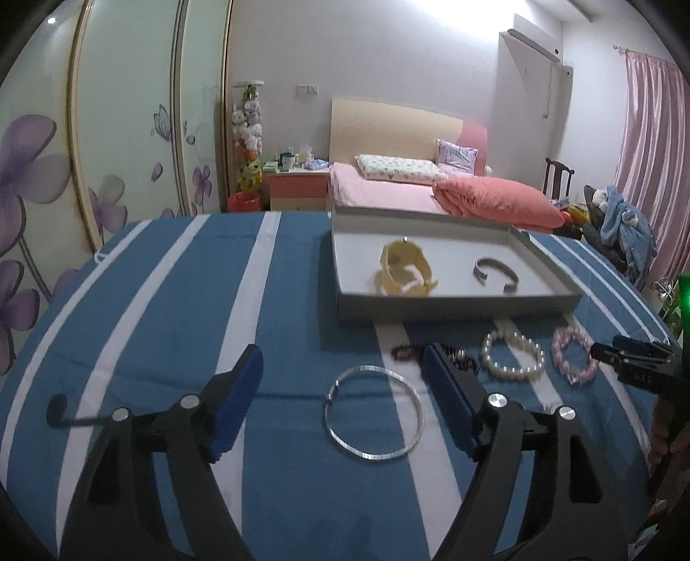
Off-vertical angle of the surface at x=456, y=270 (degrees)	89
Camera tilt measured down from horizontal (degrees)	35
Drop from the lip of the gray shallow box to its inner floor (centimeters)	3.3
